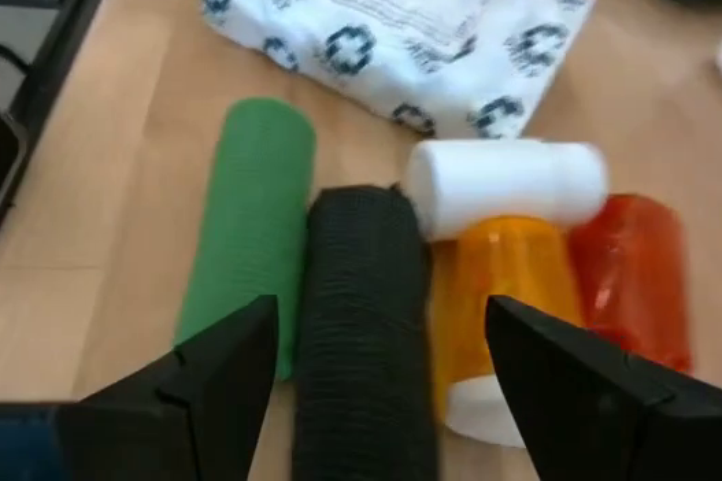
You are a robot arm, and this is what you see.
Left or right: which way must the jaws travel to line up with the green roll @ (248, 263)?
Left

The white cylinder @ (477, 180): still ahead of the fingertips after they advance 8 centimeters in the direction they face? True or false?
False

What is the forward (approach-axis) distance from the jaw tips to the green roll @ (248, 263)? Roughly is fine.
3 centimeters

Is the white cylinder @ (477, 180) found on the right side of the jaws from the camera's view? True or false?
True

